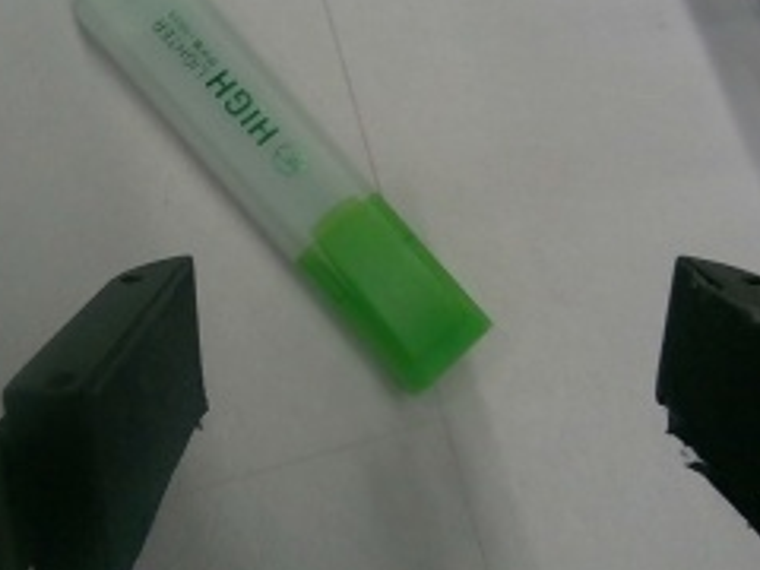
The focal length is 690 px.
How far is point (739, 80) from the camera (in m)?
0.18
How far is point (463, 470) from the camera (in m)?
0.16
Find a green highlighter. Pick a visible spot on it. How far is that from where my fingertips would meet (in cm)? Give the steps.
Where the fingertips would meet: at (423, 302), depth ≈ 11.2 cm
Green highlighter: at (277, 159), depth ≈ 15.0 cm
Ahead = object depth - fingertip depth = 15.0 - 11.2 = 3.8 cm
Right of the fingertips ≈ -2.9 cm
Down from the fingertips ≈ -2.9 cm
Distance = sqrt(ahead^2 + right^2 + down^2) = sqrt(3.8^2 + (-2.9)^2 + (-2.9)^2) = 5.6 cm
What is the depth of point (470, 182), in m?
0.17
